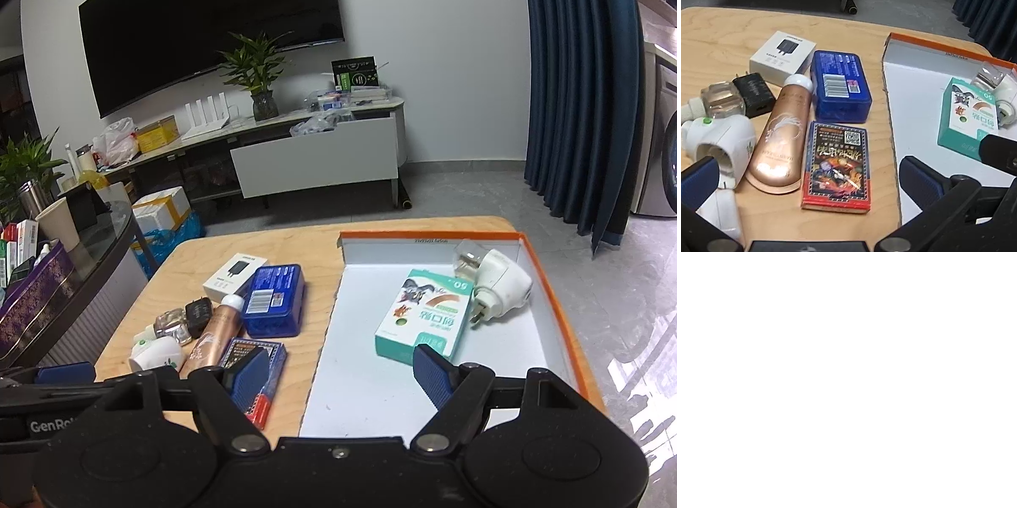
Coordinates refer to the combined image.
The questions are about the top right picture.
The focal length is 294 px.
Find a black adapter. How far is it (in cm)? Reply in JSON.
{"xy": [754, 93], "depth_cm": 30.6}
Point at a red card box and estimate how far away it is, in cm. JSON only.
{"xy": [837, 165], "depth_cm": 25.8}
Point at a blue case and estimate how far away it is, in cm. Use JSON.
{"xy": [841, 85], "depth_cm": 31.5}
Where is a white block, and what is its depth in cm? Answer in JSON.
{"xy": [723, 211], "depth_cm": 18.9}
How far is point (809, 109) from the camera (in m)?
0.305
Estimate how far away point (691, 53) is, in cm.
37.7
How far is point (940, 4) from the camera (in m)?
1.626
